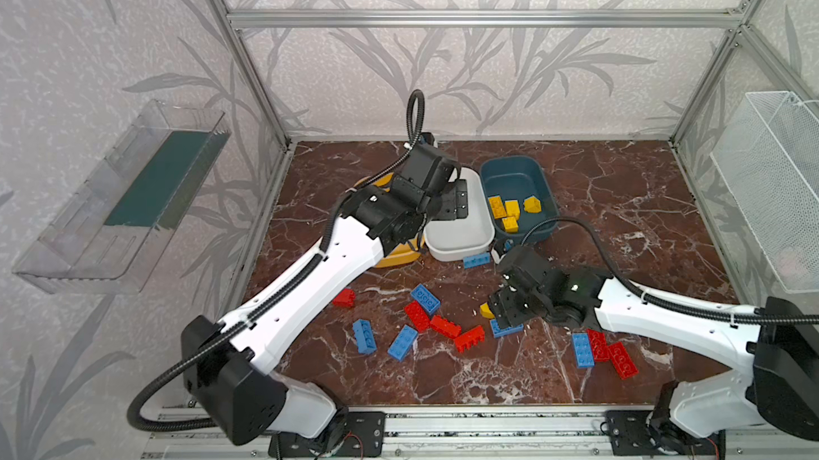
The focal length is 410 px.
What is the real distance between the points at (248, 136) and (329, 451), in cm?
78.3
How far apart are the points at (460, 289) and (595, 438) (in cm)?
37.7
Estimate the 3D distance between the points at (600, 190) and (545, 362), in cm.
48.5
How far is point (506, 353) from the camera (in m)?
0.850
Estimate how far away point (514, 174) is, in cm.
113.7
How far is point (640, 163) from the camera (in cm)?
118.0
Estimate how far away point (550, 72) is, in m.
1.107
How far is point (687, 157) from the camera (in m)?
1.246
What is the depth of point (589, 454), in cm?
74.3
